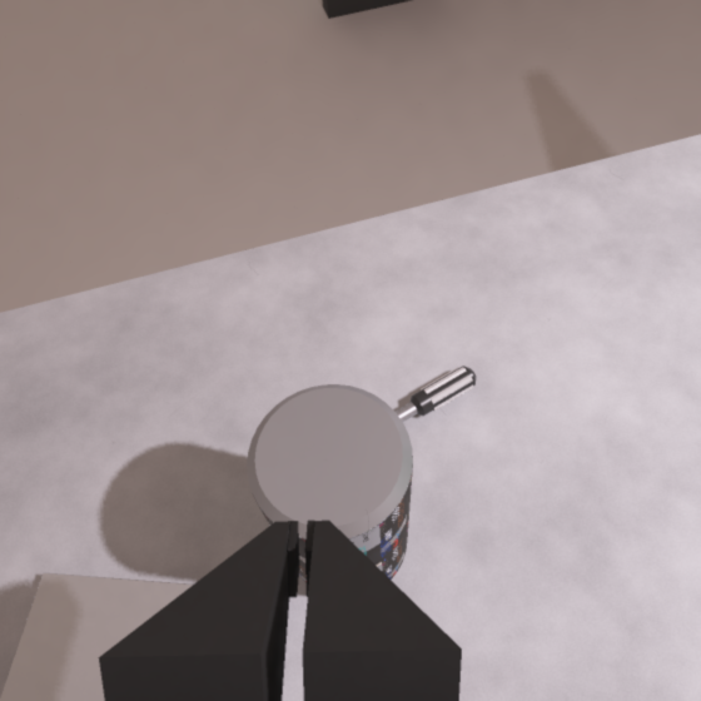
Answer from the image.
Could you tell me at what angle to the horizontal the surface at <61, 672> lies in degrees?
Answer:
0 degrees
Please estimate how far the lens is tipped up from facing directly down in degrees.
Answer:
33 degrees
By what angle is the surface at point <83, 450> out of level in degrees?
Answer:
0 degrees
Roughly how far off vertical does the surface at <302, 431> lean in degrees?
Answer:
90 degrees
